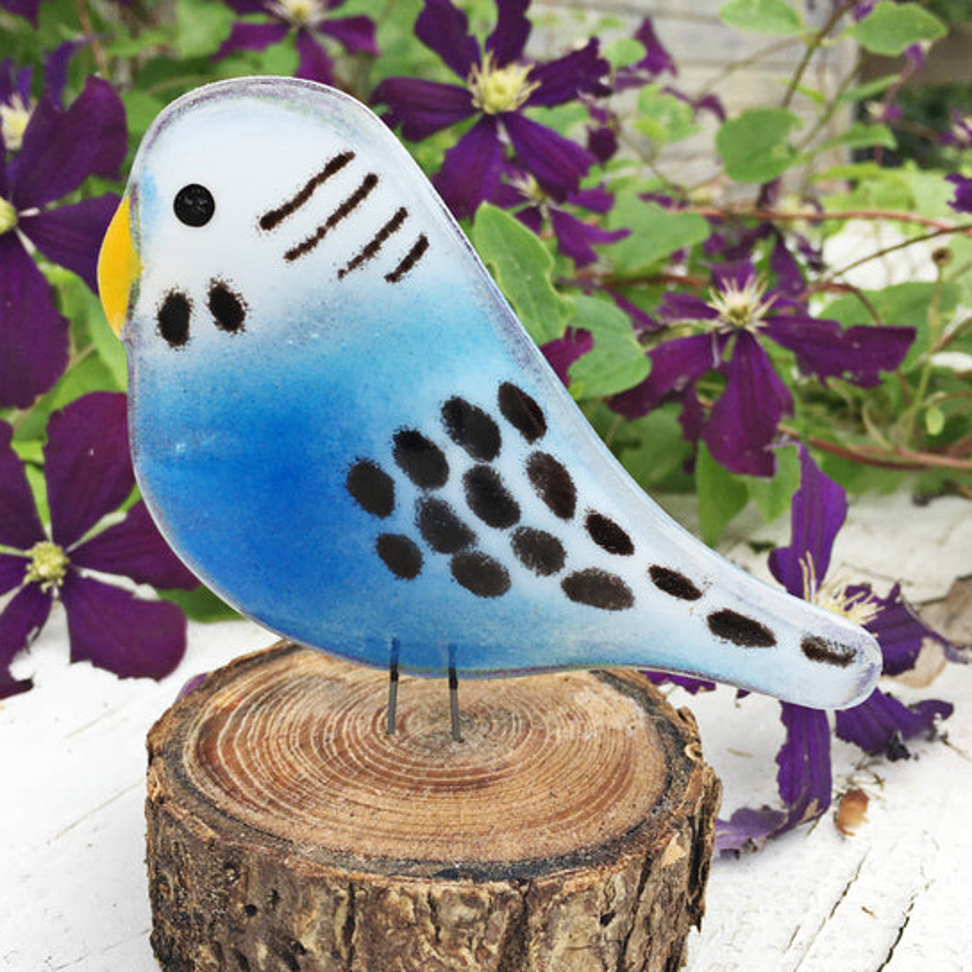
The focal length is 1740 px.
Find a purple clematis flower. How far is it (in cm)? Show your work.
Pixel: (853, 722)
Edges: (813, 819), (842, 490)
Apparent size = sqrt((842 - 813)^2 + (819 - 490)^2) = 330 px
True size ≈ 4.6 cm
Depth = focal length * true size / apparent size = 1740 * 4.6 / 330 = 24.3 cm
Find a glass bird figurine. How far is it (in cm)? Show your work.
Pixel: (399, 427)
Edges: (131, 186), (844, 706)
Apparent size = sqrt((844 - 131)^2 + (706 - 186)^2) = 882 px
True size ≈ 10.1 cm
Depth = focal length * true size / apparent size = 1740 * 10.1 / 882 = 19.9 cm
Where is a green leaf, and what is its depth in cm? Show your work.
Pixel: (522, 272)
Edges: (483, 204), (558, 338)
Apparent size = sqrt((558 - 483)^2 + (338 - 204)^2) = 154 px
True size ≈ 2.2 cm
Depth = focal length * true size / apparent size = 1740 * 2.2 / 154 = 24.9 cm
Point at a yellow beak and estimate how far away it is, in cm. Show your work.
Pixel: (118, 268)
Edges: (115, 331), (125, 199)
Apparent size = sqrt((125 - 115)^2 + (331 - 199)^2) = 132 px
True size ≈ 1.6 cm
Depth = focal length * true size / apparent size = 1740 * 1.6 / 132 = 21.1 cm
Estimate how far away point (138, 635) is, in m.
0.263
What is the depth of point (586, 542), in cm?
19.8
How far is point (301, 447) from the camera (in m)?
0.199
